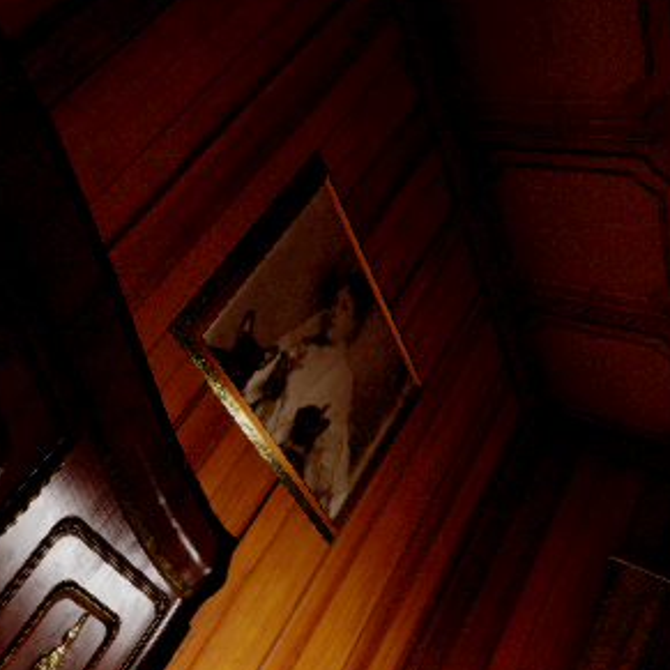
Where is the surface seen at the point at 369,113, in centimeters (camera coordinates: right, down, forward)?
(9, -65, 208)

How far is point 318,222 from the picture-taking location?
1984mm

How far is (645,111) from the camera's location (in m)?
2.06

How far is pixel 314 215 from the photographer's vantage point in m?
1.96

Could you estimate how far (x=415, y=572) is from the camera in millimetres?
2932

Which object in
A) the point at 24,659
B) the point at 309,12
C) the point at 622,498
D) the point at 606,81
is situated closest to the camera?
the point at 24,659

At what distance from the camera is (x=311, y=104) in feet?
6.15

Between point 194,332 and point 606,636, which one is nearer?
point 194,332

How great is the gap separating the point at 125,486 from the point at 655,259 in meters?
2.07

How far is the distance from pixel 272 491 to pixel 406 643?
48.9 inches

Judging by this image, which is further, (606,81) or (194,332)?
(606,81)

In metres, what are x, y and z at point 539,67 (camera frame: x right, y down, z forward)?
(0.59, -0.79, 2.12)

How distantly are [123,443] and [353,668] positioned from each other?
204cm

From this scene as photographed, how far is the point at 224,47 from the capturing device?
160 cm

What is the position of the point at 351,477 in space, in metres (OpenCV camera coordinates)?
(0.04, 0.44, 2.40)

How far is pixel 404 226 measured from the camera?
2.35 m

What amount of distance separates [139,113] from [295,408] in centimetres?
95

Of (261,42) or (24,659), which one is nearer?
(24,659)

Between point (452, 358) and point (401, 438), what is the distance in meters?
0.39

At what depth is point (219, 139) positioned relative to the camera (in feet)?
5.41

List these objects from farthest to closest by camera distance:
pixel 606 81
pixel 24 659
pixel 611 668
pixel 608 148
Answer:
1. pixel 611 668
2. pixel 608 148
3. pixel 606 81
4. pixel 24 659

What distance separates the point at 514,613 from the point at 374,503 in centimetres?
97

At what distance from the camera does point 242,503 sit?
79.2 inches
